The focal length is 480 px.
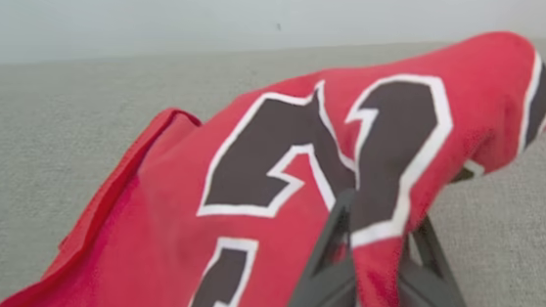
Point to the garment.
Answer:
(150,270)

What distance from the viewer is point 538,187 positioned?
0.751 ft

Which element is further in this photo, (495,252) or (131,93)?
(131,93)

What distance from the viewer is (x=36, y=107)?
15.69 inches

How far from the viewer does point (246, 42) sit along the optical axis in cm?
69.7

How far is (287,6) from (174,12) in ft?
0.52

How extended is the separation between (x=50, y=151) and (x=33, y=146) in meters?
0.02

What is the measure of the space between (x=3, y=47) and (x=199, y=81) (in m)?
0.56

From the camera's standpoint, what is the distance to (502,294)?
0.19 m

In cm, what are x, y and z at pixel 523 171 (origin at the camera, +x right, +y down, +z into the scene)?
(13.3, 1.1, 23.8)

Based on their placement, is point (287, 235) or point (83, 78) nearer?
point (287, 235)

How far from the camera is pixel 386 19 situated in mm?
625

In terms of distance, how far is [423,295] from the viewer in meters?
0.07

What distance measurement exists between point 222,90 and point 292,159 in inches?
9.75

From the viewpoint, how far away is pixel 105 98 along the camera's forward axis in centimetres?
38.8

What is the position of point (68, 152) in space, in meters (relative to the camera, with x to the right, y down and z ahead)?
(-0.124, -0.001, 0.336)

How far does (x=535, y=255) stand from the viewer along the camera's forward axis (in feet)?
0.66

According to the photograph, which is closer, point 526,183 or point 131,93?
point 526,183
